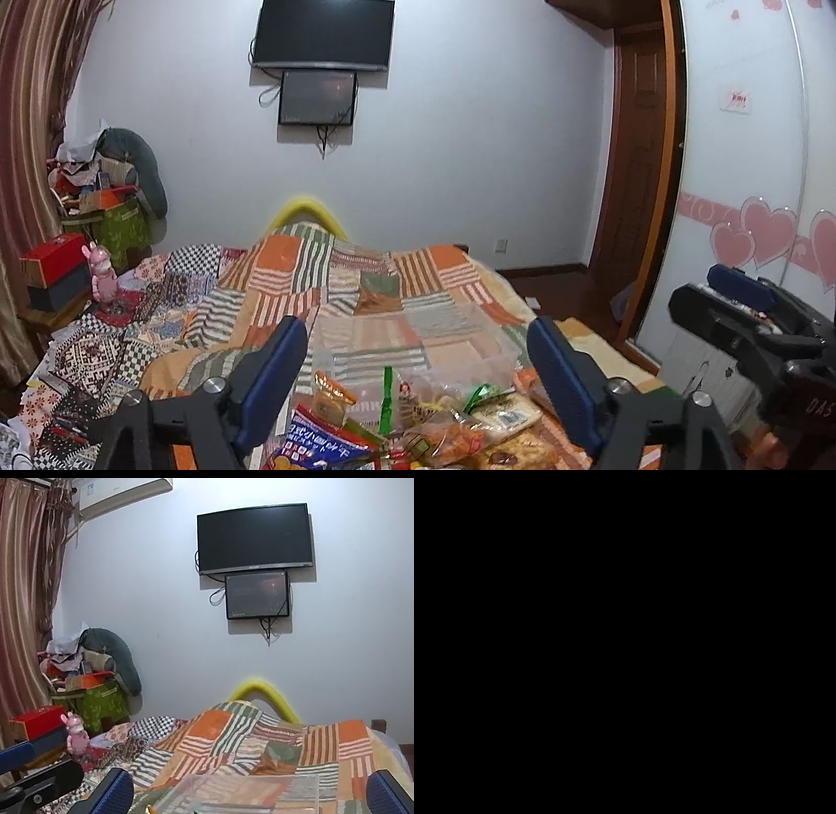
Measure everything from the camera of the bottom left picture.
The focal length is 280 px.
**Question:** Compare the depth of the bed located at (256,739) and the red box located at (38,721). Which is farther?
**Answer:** Between the red box located at (38,721) and the bed located at (256,739), the one that lies farther from the camera is the red box.

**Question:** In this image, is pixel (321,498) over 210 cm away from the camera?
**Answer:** No

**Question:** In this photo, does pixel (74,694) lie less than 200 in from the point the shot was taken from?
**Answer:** Yes

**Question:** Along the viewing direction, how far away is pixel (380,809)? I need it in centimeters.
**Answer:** Pixel (380,809) appears at a camera distance of 7.9 cm.

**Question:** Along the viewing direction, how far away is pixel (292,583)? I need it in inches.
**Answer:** From the viewpoint of this photo, pixel (292,583) is 65.9 in away.

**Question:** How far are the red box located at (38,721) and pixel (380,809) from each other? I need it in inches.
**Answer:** The distance of the red box located at (38,721) from pixel (380,809) is about 53.0 in.

